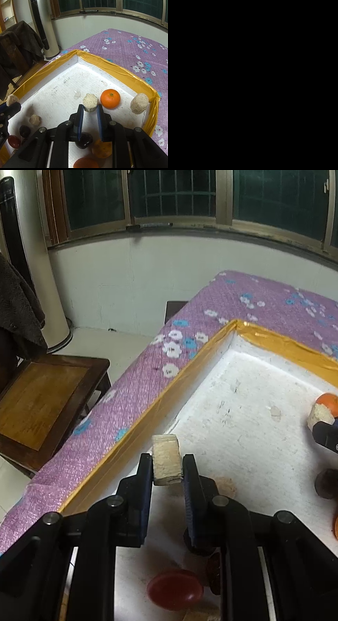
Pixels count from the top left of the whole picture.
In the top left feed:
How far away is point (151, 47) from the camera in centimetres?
27.6

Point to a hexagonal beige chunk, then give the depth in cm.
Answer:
(90, 103), 11.8 cm

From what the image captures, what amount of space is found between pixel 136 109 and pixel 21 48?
3.045ft

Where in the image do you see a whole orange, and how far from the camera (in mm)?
(110,99), 126 mm

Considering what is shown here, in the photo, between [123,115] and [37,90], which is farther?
[37,90]

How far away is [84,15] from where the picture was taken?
993 mm

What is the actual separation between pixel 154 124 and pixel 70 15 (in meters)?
1.650

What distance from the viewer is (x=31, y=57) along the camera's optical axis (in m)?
0.743

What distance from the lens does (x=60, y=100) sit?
0.161 meters

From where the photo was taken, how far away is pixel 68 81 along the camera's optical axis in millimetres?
190

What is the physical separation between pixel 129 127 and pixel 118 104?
0.048 m

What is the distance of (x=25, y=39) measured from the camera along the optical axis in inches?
22.51

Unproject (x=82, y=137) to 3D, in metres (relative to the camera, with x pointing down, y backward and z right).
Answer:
(0.074, -0.101, -0.003)

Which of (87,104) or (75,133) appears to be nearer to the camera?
(75,133)

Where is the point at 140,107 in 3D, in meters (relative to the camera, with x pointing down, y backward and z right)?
(0.036, -0.109, 0.088)

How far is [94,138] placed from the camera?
11.2 centimetres

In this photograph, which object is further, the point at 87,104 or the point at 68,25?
the point at 68,25

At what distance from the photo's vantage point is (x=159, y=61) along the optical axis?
0.213m

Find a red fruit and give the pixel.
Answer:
(14,141)

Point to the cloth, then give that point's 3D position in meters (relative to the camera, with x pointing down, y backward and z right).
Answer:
(145, 52), at (-0.122, -0.248, 0.236)

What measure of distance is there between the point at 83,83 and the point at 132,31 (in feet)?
3.596
